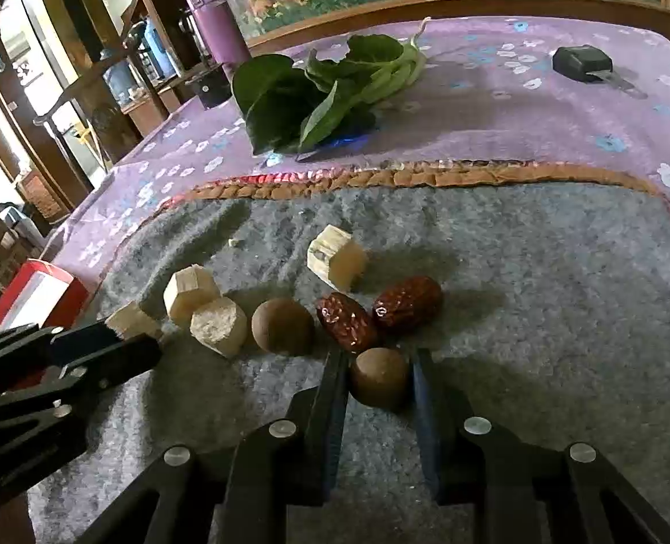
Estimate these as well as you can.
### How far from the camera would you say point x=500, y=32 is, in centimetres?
35.4 centimetres.

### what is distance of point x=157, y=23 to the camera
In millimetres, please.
1186 millimetres.

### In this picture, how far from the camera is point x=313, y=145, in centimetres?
23.1 centimetres.

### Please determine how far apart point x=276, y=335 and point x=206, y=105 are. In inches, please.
20.6 inches.

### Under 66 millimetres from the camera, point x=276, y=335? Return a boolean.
False

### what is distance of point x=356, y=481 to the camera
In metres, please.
0.105 metres.

